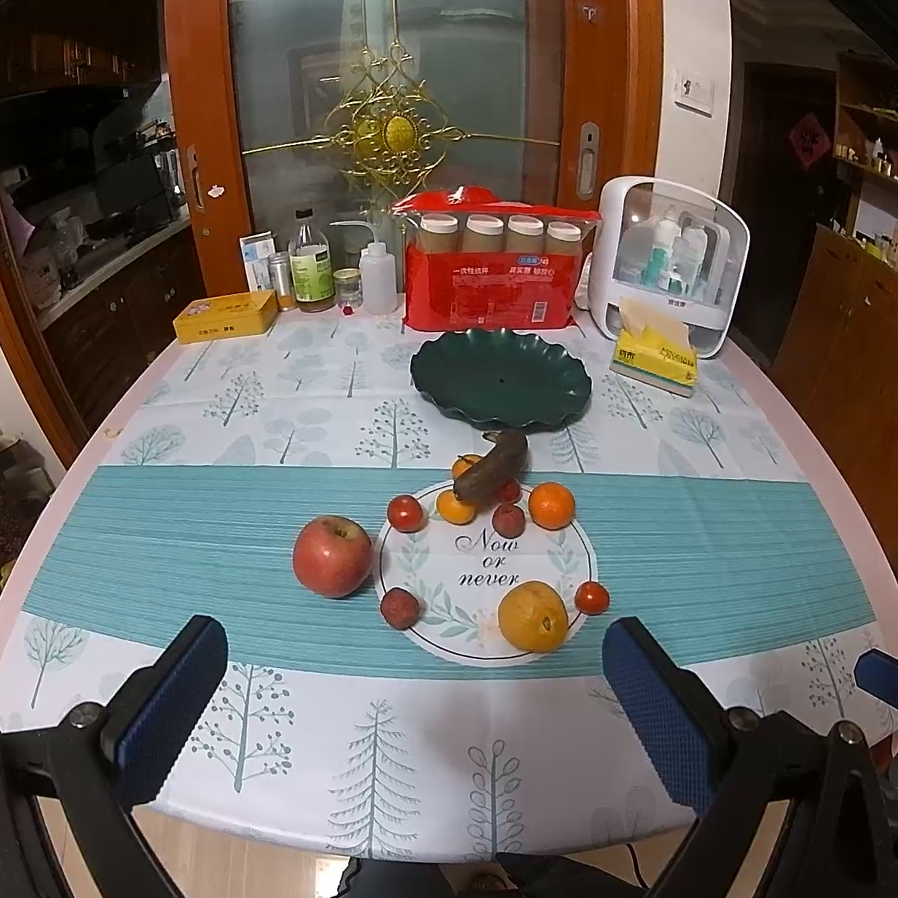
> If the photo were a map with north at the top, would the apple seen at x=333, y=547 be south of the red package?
yes
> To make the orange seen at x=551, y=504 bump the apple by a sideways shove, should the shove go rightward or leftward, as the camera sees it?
leftward
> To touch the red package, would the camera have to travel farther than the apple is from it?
yes
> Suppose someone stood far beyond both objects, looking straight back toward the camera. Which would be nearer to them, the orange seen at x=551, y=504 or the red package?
the red package
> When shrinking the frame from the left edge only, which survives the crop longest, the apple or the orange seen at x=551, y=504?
the orange
